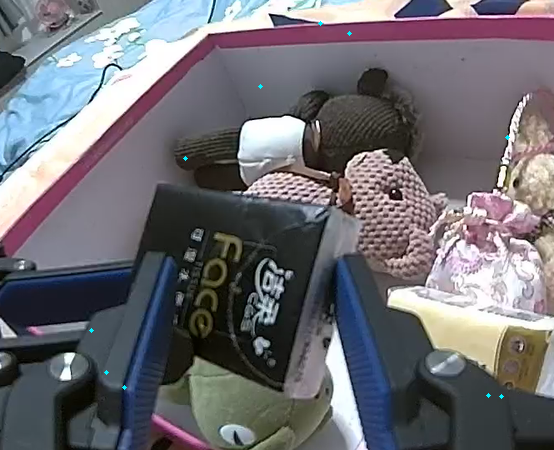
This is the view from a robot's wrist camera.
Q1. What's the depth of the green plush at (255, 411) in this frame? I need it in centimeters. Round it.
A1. 20

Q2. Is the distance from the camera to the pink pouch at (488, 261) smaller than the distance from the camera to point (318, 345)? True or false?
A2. False.

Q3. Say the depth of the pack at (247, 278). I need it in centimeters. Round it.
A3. 13

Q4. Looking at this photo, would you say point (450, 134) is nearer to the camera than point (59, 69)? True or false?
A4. True.

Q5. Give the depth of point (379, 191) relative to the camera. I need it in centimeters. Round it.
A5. 26

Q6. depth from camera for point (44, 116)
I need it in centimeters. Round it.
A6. 97

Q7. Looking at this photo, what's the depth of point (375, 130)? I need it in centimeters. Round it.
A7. 29

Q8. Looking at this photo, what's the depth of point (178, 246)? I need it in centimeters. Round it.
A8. 14

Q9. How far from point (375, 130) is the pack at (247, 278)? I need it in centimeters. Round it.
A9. 19

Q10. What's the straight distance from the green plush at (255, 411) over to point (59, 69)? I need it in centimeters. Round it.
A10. 111

